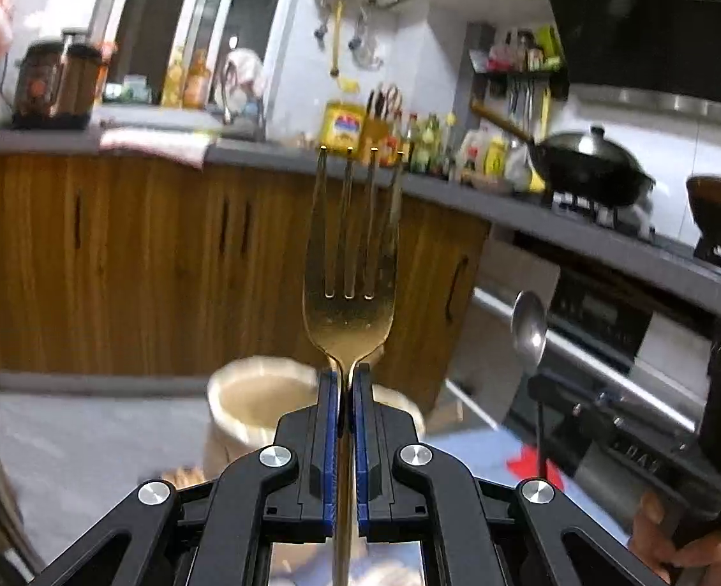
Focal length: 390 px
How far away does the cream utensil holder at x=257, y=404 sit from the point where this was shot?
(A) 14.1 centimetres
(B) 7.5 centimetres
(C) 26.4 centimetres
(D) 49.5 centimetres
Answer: C
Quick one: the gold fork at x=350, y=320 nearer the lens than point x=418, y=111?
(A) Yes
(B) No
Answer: A
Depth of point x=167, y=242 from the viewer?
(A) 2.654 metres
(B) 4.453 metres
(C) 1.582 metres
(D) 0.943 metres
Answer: D
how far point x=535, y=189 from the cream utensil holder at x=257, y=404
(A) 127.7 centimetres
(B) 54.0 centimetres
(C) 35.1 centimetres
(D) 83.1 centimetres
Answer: A
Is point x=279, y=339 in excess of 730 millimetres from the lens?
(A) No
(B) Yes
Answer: B
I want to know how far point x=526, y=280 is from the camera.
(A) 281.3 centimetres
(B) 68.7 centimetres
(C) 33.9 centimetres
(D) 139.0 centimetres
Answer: B
